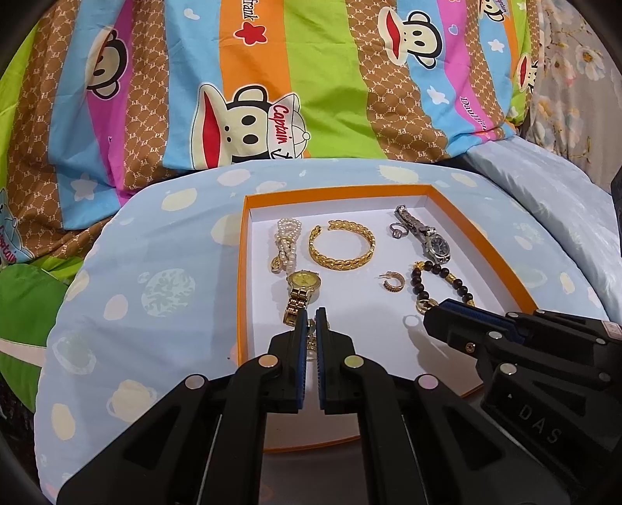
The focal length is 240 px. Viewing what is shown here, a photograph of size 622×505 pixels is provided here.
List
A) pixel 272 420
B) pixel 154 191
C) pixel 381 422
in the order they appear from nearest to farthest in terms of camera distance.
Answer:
pixel 381 422
pixel 272 420
pixel 154 191

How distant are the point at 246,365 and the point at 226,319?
89mm

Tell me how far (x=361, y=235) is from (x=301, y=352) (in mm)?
154

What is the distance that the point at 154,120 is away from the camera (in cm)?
34.4

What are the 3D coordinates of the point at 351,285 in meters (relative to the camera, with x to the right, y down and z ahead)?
(0.031, 0.025, 0.178)

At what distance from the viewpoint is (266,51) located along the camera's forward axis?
33.0 cm

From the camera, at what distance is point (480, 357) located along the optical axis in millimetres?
81

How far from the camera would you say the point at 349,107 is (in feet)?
1.314

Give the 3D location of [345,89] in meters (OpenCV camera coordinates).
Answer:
(0.065, -0.311, 0.376)

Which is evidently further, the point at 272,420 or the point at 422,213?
the point at 422,213

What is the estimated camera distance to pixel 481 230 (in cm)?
23.5

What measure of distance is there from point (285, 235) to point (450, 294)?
150 mm

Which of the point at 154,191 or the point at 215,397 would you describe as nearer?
the point at 215,397

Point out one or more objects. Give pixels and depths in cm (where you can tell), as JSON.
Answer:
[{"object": "pale blue pillow", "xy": [544, 187]}, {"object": "silver watch", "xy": [428, 237], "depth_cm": 20.4}, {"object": "gold hoop earring", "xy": [393, 281]}, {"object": "blue cushion", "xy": [156, 280], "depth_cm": 17.7}, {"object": "ring", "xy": [397, 232]}, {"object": "orange-rimmed tray", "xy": [334, 192], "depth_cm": 23.2}]

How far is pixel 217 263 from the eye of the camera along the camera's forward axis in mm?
193

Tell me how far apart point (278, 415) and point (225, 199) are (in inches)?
9.31

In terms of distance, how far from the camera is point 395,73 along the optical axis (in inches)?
15.71

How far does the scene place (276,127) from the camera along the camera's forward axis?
15.08 inches
